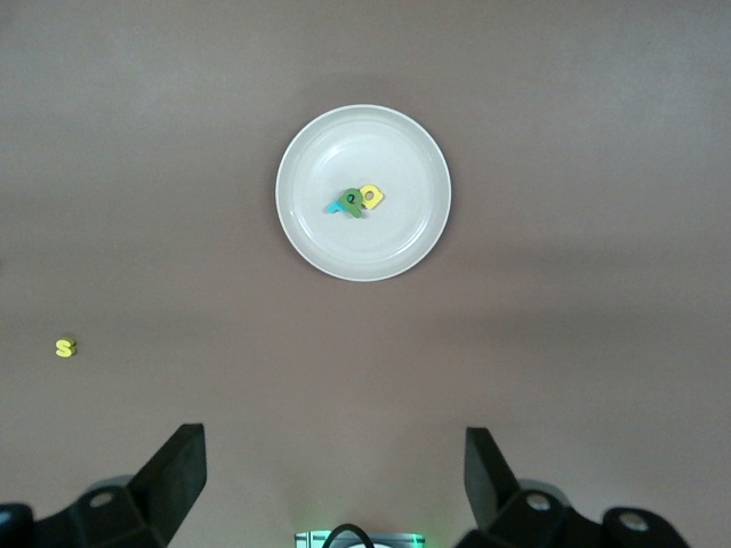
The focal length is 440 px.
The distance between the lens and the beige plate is fifty centimetres.
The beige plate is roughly twenty centimetres across.
